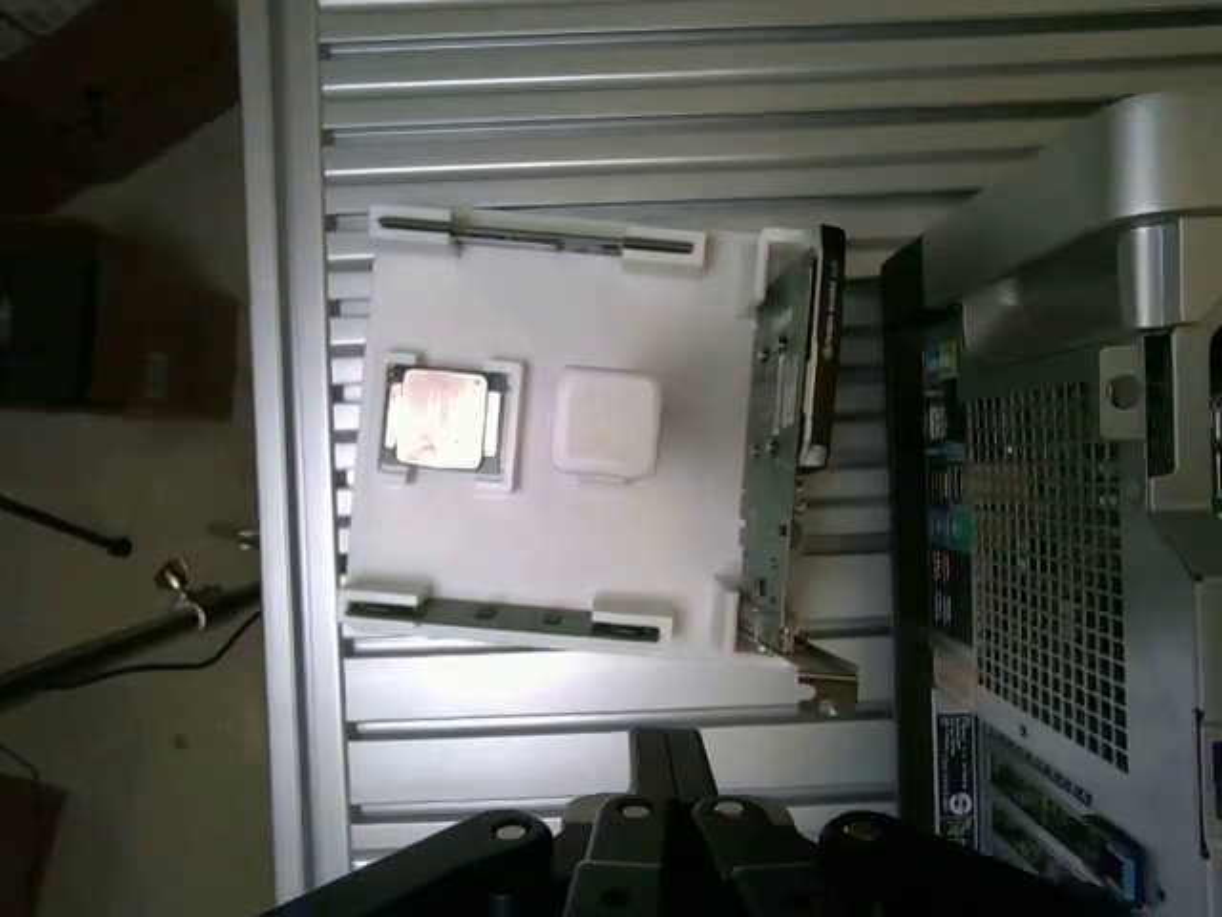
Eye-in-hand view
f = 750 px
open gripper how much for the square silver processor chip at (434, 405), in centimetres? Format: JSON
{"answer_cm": 4.4}
